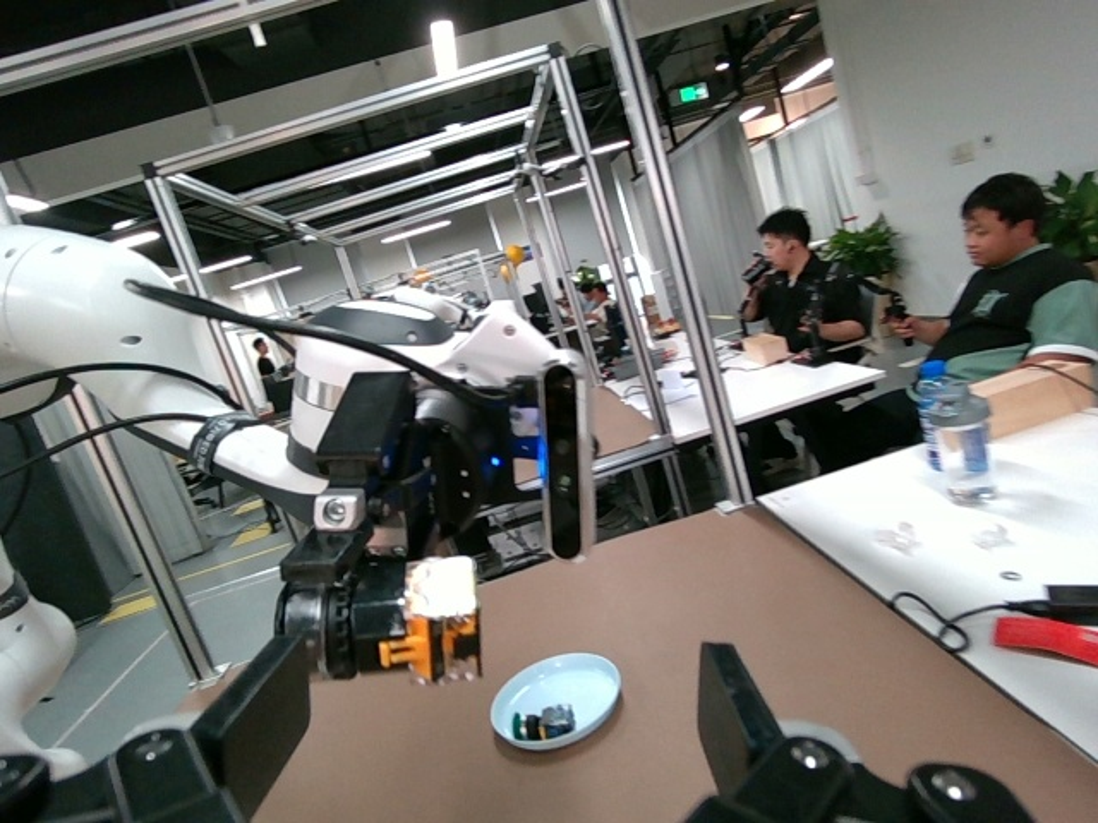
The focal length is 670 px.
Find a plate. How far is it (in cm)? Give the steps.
Position in the image: (585, 681)
Endpoints: (495, 726), (620, 676)
Apparent size = √((620 − 495)² + (726 − 676)²) = 135 px
Real size ≈ 18.3 cm
Distance from the camera = focal length × real size / apparent size = 670 × 18.3 / 135 = 90.8 cm
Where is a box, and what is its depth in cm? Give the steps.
Position in the image: (1026, 398)
Endpoints: (1029, 369), (1045, 421)
Apparent size = √((1045 − 1029)² + (421 − 369)²) = 54 px
Real size ≈ 11.3 cm
Distance from the camera = focal length × real size / apparent size = 670 × 11.3 / 54 = 140.2 cm
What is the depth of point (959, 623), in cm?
83.7
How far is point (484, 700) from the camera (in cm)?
97.6
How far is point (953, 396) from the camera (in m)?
1.132
